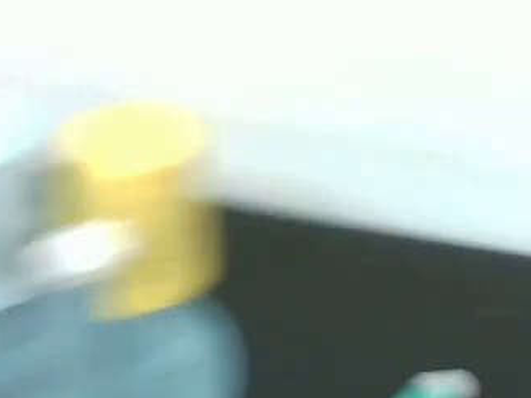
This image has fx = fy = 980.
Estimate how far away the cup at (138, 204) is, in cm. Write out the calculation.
True span ≈ 10.3 cm
Edge pixels: (124, 103), (154, 313)
Span in pixels = √((154 − 124)² + (313 − 103)²) = 212 px
Distance = focal length × true span / span in pixels = 980 × 10.3 / 212 = 47.6 cm
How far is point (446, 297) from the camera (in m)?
0.622
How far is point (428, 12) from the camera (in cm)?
56.0
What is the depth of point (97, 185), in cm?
44.7
